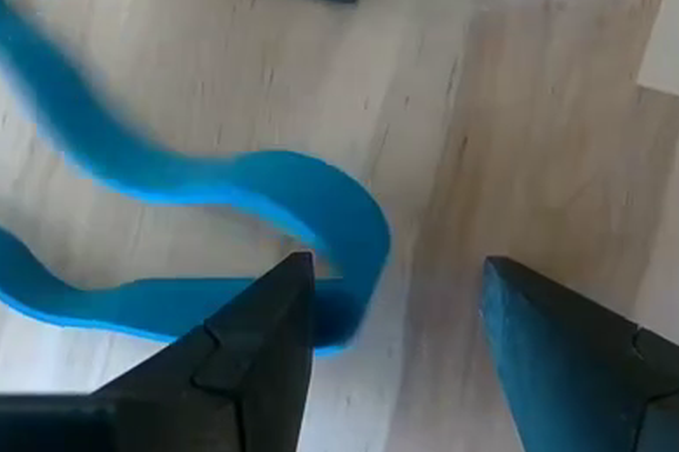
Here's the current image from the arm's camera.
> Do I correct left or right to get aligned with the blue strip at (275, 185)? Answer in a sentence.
For alignment with the blue strip at (275, 185), the direction of travel is left.
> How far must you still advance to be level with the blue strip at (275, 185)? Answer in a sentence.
Projected onto the approach axis, the distance from the fingertips to the blue strip at (275, 185) comes to 0.007 metres.
